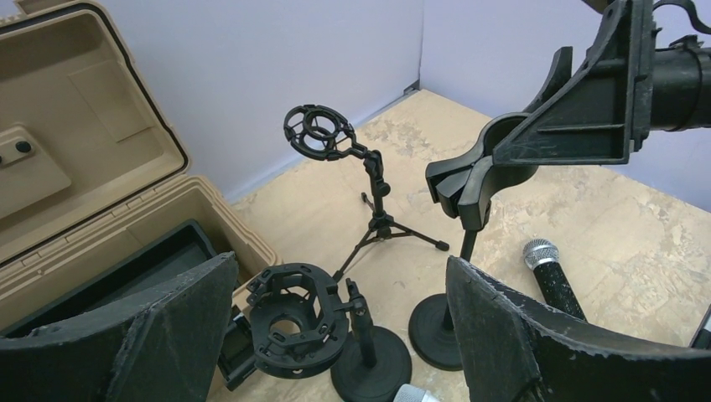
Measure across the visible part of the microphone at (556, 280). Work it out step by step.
Physical size ≈ 3.9 cm
Edge pixels: (540, 287), (565, 277)
Size in the image = √((565 - 540)² + (287 - 277)²) = 27 px
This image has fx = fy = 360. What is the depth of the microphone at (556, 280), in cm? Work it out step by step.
Depth = focal length × physical size / size in the image = 360 × 3.9 / 27 = 52.0 cm
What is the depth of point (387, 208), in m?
0.682
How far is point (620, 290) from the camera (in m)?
0.531
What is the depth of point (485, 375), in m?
0.102
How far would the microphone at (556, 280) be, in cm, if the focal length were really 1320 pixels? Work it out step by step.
Depth = focal length × physical size / size in the image = 1320 × 3.9 / 27 = 190.7 cm
